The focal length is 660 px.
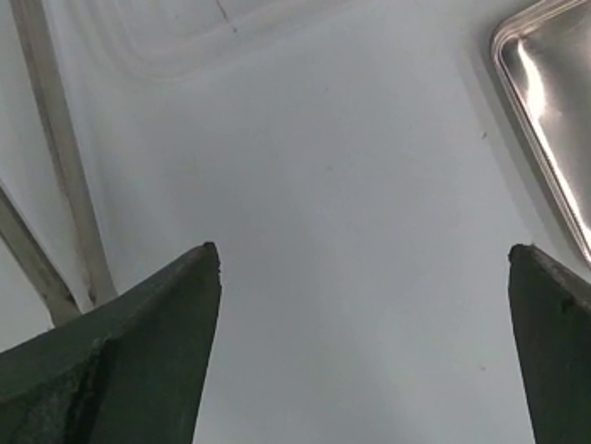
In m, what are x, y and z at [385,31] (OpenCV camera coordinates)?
(0.037, -0.079, 0.269)

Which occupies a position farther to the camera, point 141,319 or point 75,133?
point 75,133

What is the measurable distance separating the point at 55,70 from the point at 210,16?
2.85 inches

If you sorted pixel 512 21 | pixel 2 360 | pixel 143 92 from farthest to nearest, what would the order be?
pixel 143 92
pixel 512 21
pixel 2 360

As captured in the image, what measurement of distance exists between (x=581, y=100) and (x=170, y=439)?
0.214 meters

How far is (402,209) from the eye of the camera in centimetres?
27.7

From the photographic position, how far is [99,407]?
0.091 m

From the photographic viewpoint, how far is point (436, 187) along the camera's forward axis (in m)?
0.273

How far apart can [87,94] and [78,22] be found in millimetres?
31

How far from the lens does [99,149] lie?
296 mm

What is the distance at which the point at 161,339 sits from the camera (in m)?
0.116

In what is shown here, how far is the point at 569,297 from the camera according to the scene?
0.351 ft

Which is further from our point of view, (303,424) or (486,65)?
(303,424)

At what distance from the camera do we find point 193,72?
284mm

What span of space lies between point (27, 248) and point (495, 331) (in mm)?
207

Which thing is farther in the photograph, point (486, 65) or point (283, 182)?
point (283, 182)

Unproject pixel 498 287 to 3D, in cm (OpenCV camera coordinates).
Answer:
(8.6, 2.8, 27.4)

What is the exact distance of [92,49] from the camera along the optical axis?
0.291 metres

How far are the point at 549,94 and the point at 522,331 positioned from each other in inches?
6.09

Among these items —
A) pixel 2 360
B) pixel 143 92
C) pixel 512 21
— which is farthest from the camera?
pixel 143 92

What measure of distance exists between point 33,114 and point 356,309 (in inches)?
6.45

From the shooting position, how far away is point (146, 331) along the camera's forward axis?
0.108 metres

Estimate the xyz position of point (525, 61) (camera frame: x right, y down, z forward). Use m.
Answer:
(0.094, -0.066, 0.260)
